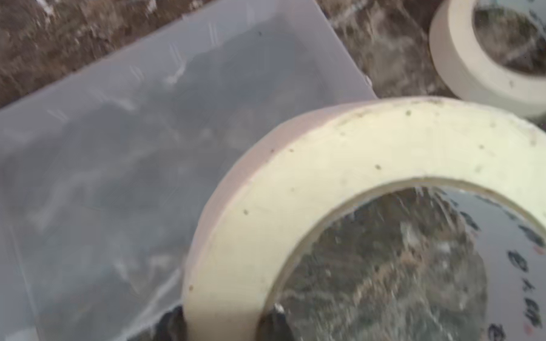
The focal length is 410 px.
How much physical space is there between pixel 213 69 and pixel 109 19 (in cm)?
10.9

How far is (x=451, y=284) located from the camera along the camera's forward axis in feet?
1.073

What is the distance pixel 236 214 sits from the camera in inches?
3.48

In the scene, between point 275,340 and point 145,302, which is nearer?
point 275,340

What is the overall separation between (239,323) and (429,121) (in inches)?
2.24

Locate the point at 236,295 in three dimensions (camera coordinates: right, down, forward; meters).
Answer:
(-0.008, 0.024, 0.089)

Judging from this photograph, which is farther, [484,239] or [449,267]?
[449,267]

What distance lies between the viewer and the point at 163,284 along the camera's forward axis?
31.2 centimetres

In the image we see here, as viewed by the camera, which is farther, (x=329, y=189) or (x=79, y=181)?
(x=79, y=181)

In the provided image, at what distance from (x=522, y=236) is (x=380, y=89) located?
0.818ft

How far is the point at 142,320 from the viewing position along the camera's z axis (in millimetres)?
307

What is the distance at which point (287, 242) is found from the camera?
91 millimetres

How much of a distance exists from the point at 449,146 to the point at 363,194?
2.1 cm

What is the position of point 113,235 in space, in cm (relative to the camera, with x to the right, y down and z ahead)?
(-12.4, 4.6, 31.4)

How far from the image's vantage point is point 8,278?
28.8cm

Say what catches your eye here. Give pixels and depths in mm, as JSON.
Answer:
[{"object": "storage box", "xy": [31, 181], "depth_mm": 317}]

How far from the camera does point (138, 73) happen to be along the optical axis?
32.0cm

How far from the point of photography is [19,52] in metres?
0.336
